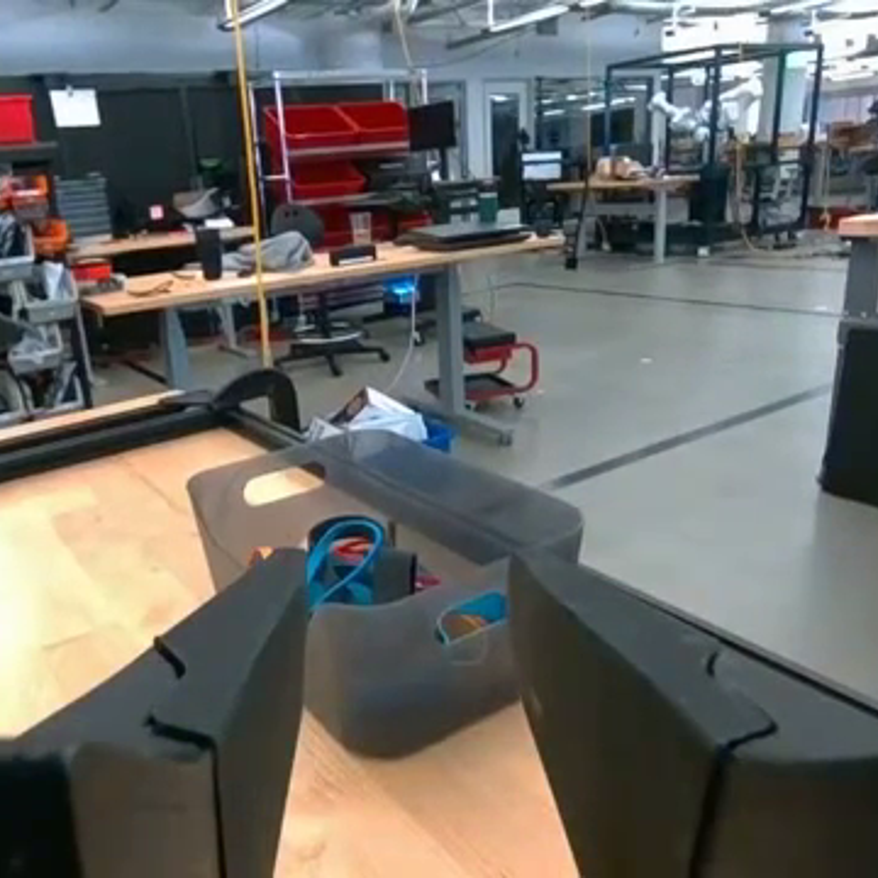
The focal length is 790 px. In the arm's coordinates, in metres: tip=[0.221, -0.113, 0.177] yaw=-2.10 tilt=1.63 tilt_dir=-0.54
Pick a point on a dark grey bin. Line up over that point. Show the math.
Dark grey bin: at (398, 686)
Spot straight below the gripper: below the picture
Offset right in the picture ≈ 0.005 m
Offset up in the picture ≈ 0.184 m
Picture right, in the arm's axes = (cos(yaw), sin(yaw)) = (cos(-2.10), sin(-2.10)) = (-0.505, -0.863)
Picture up, in the arm's axes = (-sin(yaw), cos(yaw)) = (0.863, -0.505)
Move = offset right * picture right + offset up * picture up = 0.005 * (-0.505, -0.863) + 0.184 * (0.863, -0.505) = (0.156, -0.097) m
Target = tip + move = (0.221, -0.113) + (0.156, -0.097) = (0.377, -0.210) m
Length of the move = sqrt(0.156^2 + (-0.097)^2) = 0.184 m
Lined up to begin with (within 0.02 m)? 0.184 >= 0.02, so no
